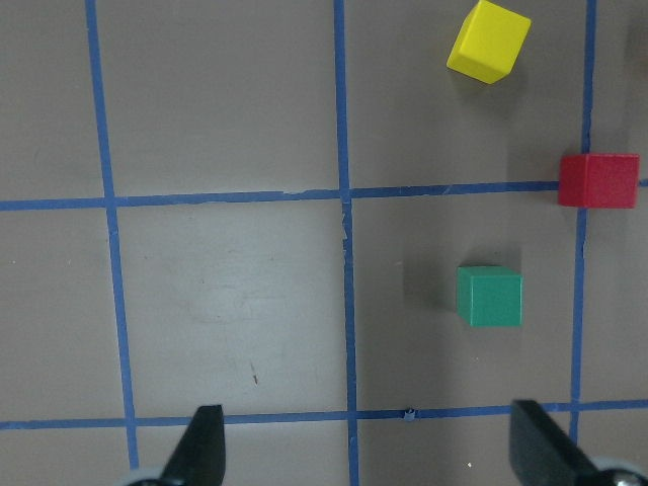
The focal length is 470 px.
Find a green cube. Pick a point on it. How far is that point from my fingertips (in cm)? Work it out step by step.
Where the fingertips would meet: pixel (363, 413), depth ≈ 16.0 cm
Green cube: pixel (489, 291), depth ≈ 43.8 cm
Ahead = object depth − fingertip depth = 43.8 − 16.0 = 27.8 cm
Right of the fingertips ≈ 13.9 cm
Down from the fingertips ≈ -1.4 cm
Straight-line distance = √(ahead² + right² + down²) = √(27.8² + 13.9² + (-1.4)²) = 31.1 cm
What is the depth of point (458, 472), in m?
0.517
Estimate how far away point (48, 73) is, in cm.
45.9
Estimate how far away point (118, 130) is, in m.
0.467
